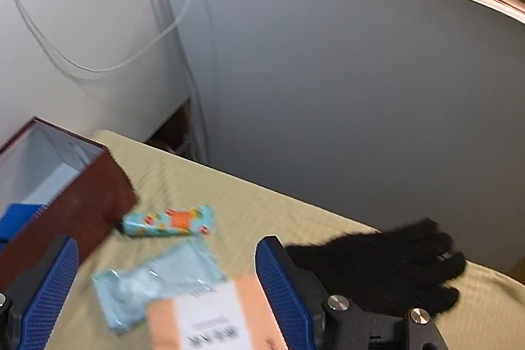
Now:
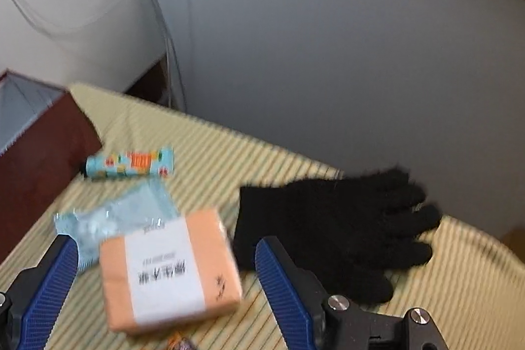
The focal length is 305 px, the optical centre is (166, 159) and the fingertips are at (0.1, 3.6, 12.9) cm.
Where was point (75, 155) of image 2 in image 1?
[110, 210]
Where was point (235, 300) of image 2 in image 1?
out of view
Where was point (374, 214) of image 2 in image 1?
[406, 265]
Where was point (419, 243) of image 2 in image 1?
[446, 288]
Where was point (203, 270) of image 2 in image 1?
[254, 333]
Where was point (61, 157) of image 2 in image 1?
[95, 212]
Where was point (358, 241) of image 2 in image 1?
[391, 291]
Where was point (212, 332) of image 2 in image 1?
out of view
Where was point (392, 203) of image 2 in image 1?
[421, 254]
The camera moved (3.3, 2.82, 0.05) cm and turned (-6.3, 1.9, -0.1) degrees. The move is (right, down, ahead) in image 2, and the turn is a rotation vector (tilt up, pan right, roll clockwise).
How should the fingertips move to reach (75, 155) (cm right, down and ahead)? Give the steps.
In image 1: (110, 210)
Lens distortion: too large to triangulate
Depth ≈ 35.5 cm
Right of the camera ≈ -11.0 cm
Down from the camera ≈ -0.5 cm
From the fingertips = (right, down, depth) - fingertips = (-11.0, -0.5, 35.5) - (0.1, 3.6, 12.9) = (-11.1, -4.1, 22.6) cm
Between the fingers? no
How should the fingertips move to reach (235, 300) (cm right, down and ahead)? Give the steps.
In image 1: out of view, so can't triangulate
Depth ≈ 19.6 cm
Right of the camera ≈ 4.9 cm
Down from the camera ≈ 10.0 cm
From the fingertips = (right, down, depth) - fingertips = (4.9, 10.0, 19.6) - (0.1, 3.6, 12.9) = (4.8, 6.4, 6.7) cm
Between the fingers? no
